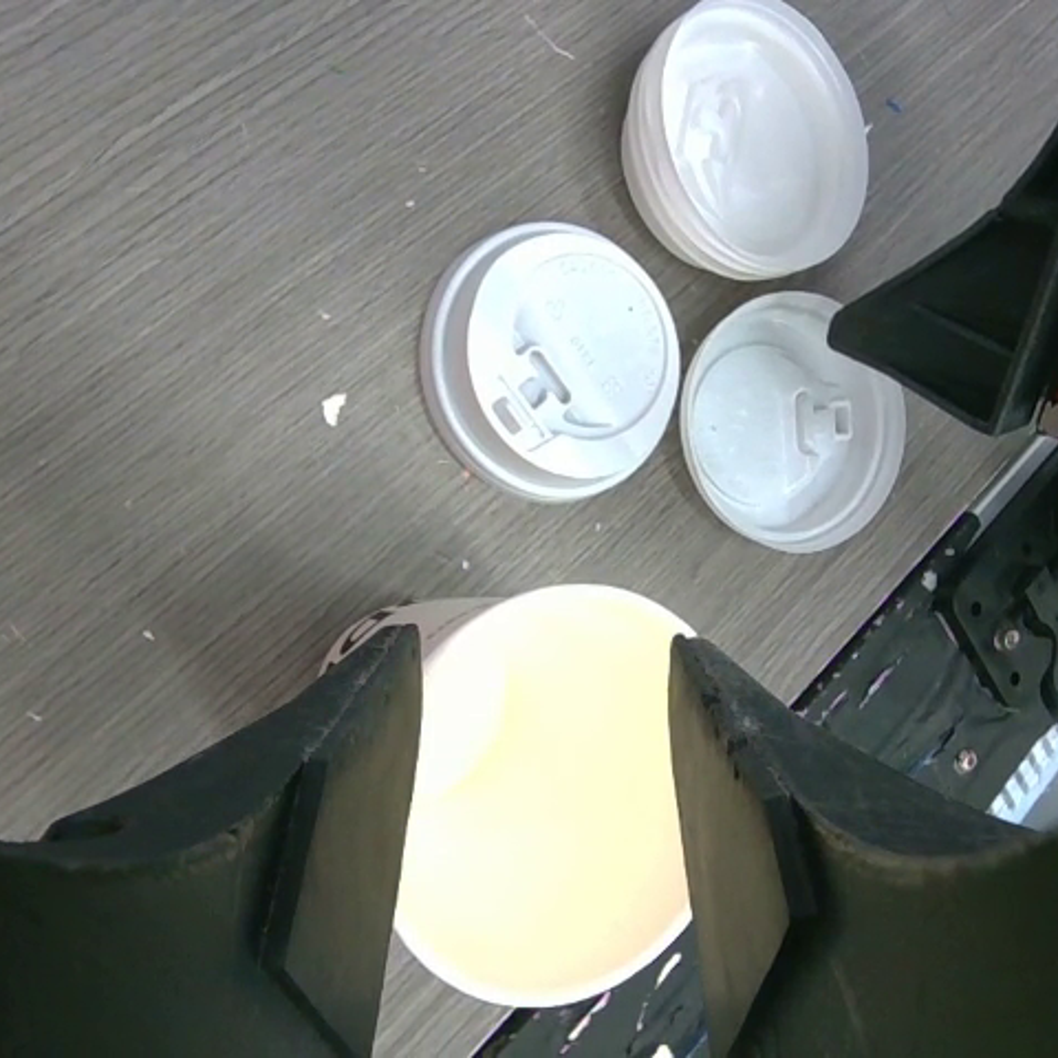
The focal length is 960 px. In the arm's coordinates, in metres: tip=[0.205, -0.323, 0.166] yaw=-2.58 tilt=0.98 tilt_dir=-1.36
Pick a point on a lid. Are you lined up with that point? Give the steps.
Lid: pixel (794, 417)
Going straight down, the gripper lands at: (317, 606)
Error right in the image ≈ 0.173 m
Error up in the image ≈ 0.066 m
Image right, in the arm's axes = (cos(yaw), sin(yaw)) = (cos(-2.58), sin(-2.58)) = (-0.846, -0.533)
Image up, in the arm's axes = (-sin(yaw), cos(yaw)) = (0.533, -0.846)
Move = error right × image right + error up × image up = 0.173 × (-0.846, -0.533) + 0.066 × (0.533, -0.846) = (-0.111, -0.148) m
Target = tip + move = (0.205, -0.323) + (-0.111, -0.148) = (0.094, -0.471) m
Distance to move = √((-0.111)² + (-0.148)²) = 0.185 m
Lined up (within 0.02 m)? 0.185 ≥ 0.02, so no
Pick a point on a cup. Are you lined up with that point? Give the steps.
Cup: pixel (541, 902)
Going straight down, the gripper lands at: (317, 606)
Error right in the image ≈ 0.029 m
Error up in the image ≈ -0.063 m
Image right, in the arm's axes = (cos(yaw), sin(yaw)) = (cos(-2.58), sin(-2.58)) = (-0.846, -0.533)
Image up, in the arm's axes = (-sin(yaw), cos(yaw)) = (0.533, -0.846)
Move = error right × image right + error up × image up = 0.029 × (-0.846, -0.533) + (-0.063) × (0.533, -0.846) = (-0.058, 0.038) m
Target = tip + move = (0.205, -0.323) + (-0.058, 0.038) = (0.147, -0.285) m
Distance to move = √((-0.058)² + 0.038²) = 0.069 m
Lined up (within 0.02 m)? 0.069 ≥ 0.02, so no
